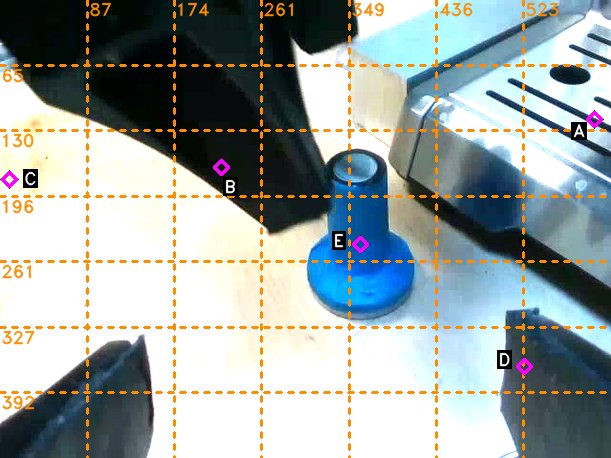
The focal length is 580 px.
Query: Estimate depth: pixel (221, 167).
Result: 15 cm
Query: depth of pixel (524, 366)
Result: 10 cm
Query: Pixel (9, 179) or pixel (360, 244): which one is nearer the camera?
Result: Pixel (360, 244)
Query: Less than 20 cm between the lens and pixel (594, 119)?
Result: No
